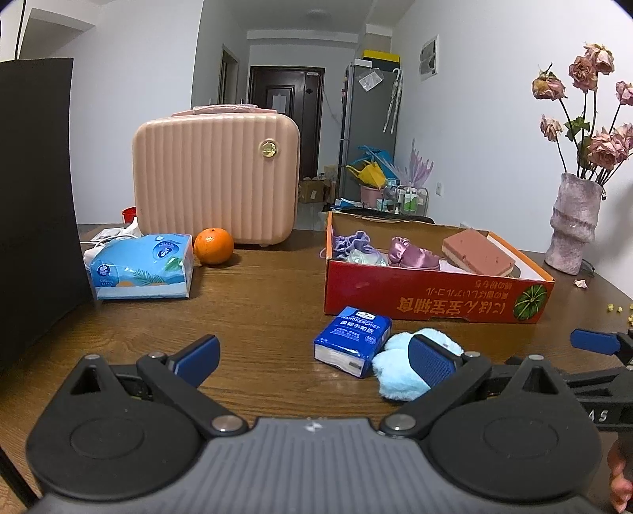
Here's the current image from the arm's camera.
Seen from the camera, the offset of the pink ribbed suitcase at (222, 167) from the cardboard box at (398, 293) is 24.6 cm to the left, 19.3 cm up and 12.3 cm forward.
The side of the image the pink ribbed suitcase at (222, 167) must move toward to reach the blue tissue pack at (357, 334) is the right.
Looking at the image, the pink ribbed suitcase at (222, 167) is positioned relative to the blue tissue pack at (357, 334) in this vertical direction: up.
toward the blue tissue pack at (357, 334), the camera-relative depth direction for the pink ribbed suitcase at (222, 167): closer
